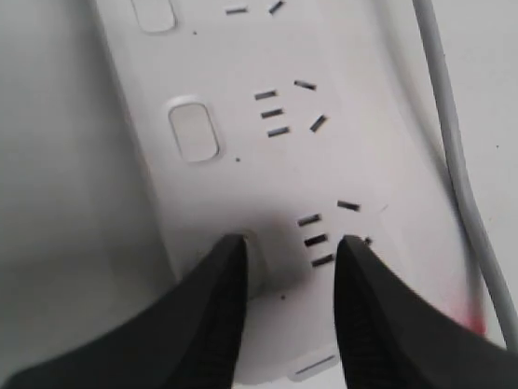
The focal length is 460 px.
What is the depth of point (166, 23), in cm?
14.1
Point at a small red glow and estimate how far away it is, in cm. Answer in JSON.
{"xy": [469, 312], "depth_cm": 18.6}
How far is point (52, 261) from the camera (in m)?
0.144
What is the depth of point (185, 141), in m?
0.136
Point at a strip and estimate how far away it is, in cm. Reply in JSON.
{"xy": [269, 174], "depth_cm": 14.2}
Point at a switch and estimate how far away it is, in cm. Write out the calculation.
Position in the image: (195, 129)
Opposite edges: (184, 102), (203, 161)
Span in pixels = sqrt((203 - 184)**2 + (161 - 102)**2) = 62 px
Physical span ~ 1.9 cm
Depth = focal length * physical span / span in pixels = 460 * 1.9 / 62 = 14.1 cm
